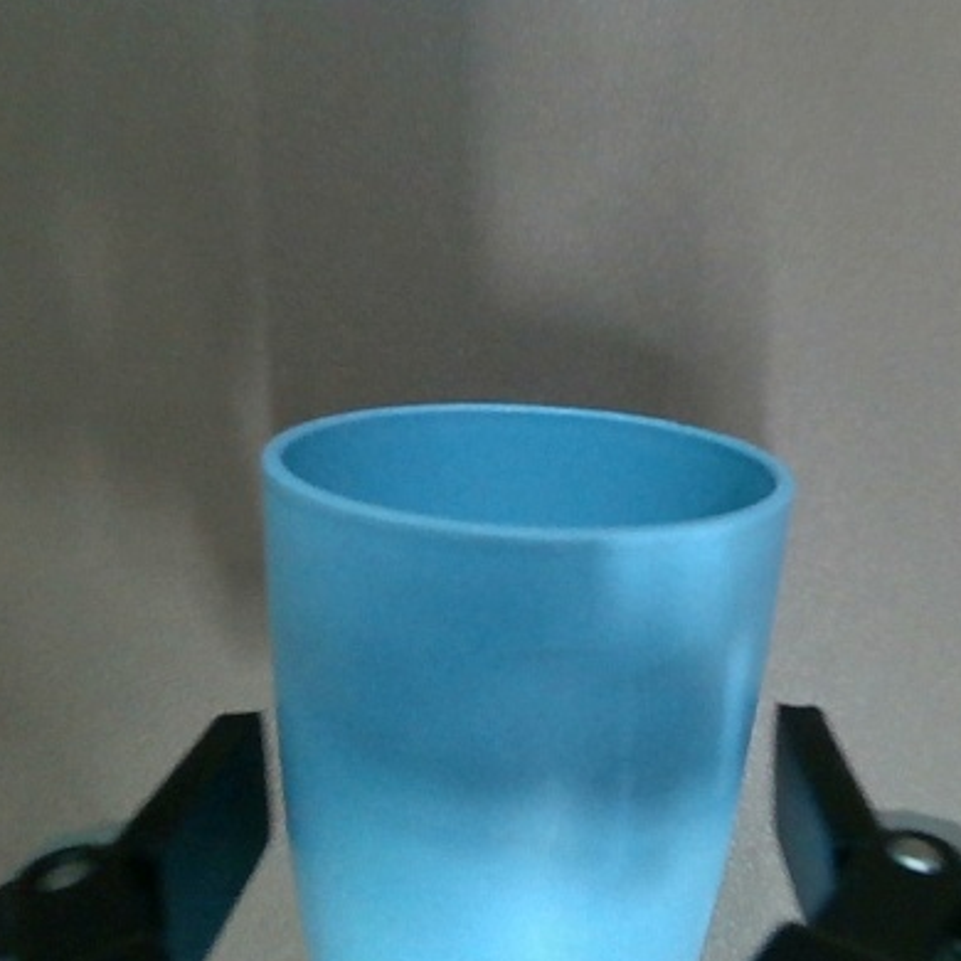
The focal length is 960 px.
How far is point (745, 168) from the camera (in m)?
0.18
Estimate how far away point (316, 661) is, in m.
0.12
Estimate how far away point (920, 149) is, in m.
0.18
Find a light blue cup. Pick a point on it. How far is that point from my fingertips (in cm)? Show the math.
Where the fingertips would meet: at (522, 737), depth ≈ 16.4 cm
Light blue cup: at (526, 595), depth ≈ 11.3 cm
Ahead = object depth - fingertip depth = 11.3 - 16.4 = -5.1 cm
Right of the fingertips ≈ 0.4 cm
Down from the fingertips ≈ -3.6 cm
Total distance = sqrt(ahead^2 + right^2 + down^2) = sqrt((-5.1)^2 + 0.4^2 + (-3.6)^2) = 6.3 cm
